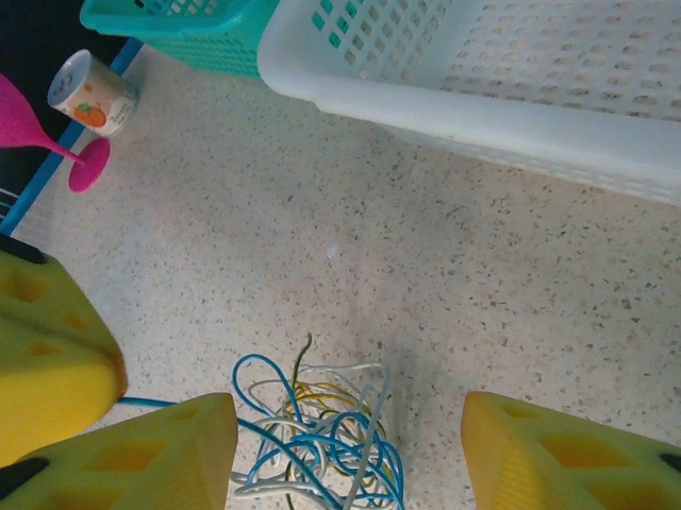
Q1. In terms of the image's left and right, which way does the white basket at 466,77 go to reach the teal basket at 209,34?
A1. left

Q2. If the gripper moves 10 centimetres straight forward, do its fingertips overshoot the position level with the teal basket at 209,34?
A2. no

